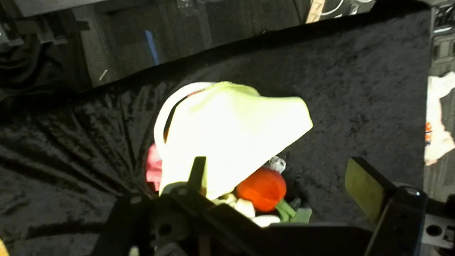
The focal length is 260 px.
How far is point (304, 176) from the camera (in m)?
0.493
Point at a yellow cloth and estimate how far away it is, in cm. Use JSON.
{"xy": [236, 126], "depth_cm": 38.8}
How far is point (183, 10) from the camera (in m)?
1.229
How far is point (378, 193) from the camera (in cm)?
12.7
